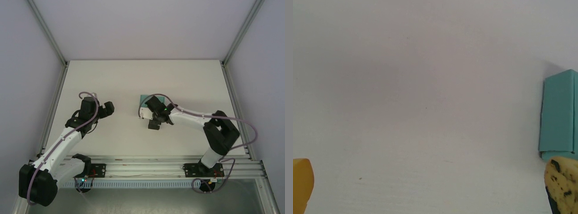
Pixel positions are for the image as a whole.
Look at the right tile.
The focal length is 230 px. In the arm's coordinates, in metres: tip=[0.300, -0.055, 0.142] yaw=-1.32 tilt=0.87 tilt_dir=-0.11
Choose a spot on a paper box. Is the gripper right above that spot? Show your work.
Paper box: at (577, 118)
Going straight down, the gripper lands at: (375, 166)
Gap right in the image ≈ 0.204 m
Gap up in the image ≈ 0.048 m
Image right, in the arm's axes = (cos(yaw), sin(yaw)) = (cos(-1.32), sin(-1.32)) = (0.248, -0.969)
Image up, in the arm's axes = (-sin(yaw), cos(yaw)) = (0.969, 0.248)
Move = gap right × image right + gap up × image up = 0.204 × (0.248, -0.969) + 0.048 × (0.969, 0.248) = (0.097, -0.186) m
Target = tip + move = (0.300, -0.055) + (0.097, -0.186) = (0.397, -0.241) m
Length of the move = √(0.097² + (-0.186)²) = 0.210 m
Lined up (within 0.02 m)? 0.210 ≥ 0.02, so no
